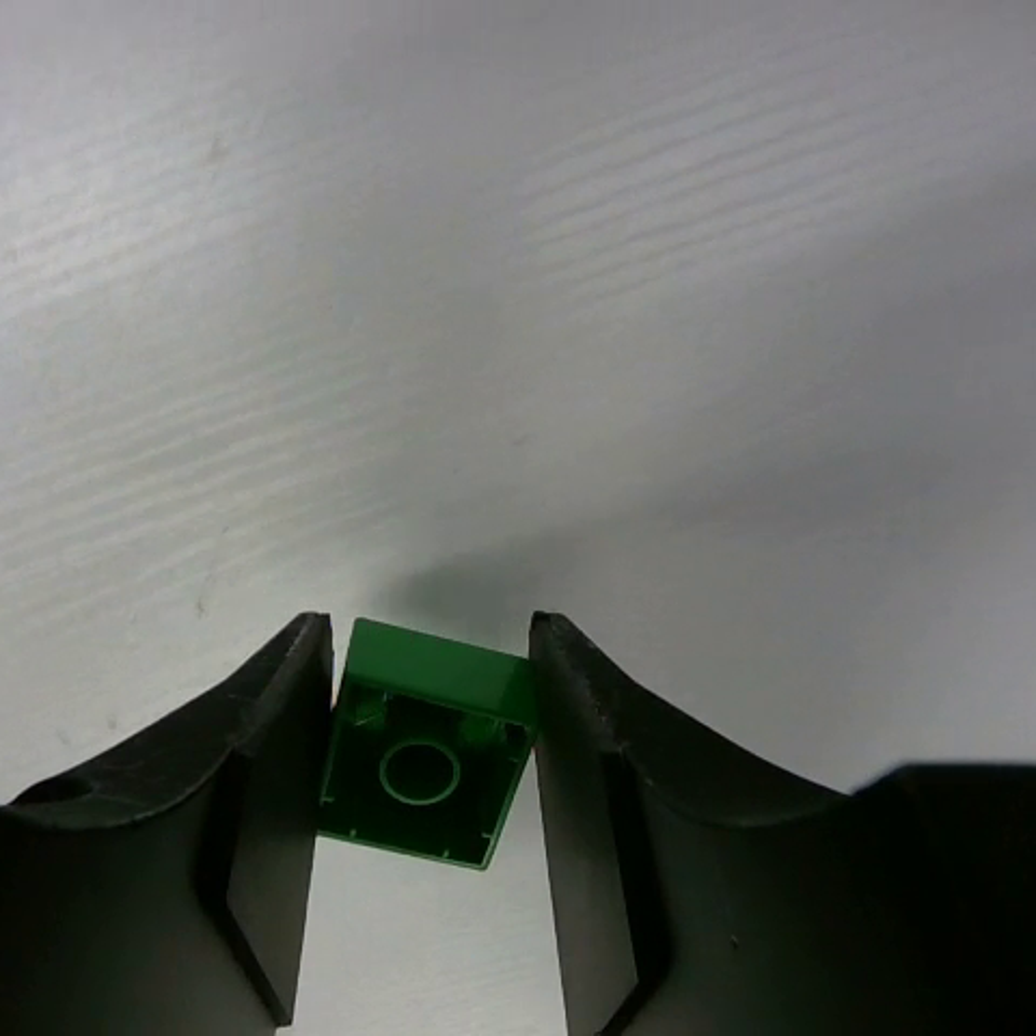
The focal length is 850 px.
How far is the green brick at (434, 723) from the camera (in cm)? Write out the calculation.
Actual size ≈ 3.5 cm
Opposite edges: (403, 851), (454, 642)
Size in pixels = √((454 - 403)² + (851 - 642)²) = 215 px
Depth = focal length · actual size / size in pixels = 850 · 3.5 / 215 = 13.8 cm
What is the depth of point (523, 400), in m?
0.163
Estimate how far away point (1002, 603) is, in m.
0.171
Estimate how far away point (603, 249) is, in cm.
15.5
